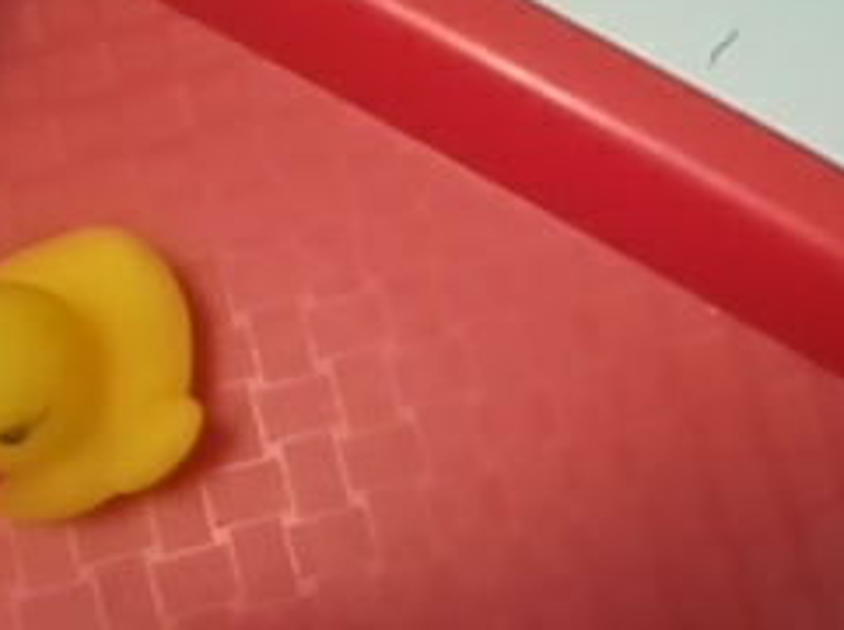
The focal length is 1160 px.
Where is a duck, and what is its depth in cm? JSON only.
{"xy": [54, 358], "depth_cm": 11.4}
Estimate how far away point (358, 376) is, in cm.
13.8
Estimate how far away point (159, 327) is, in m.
0.125
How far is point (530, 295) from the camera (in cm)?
14.0
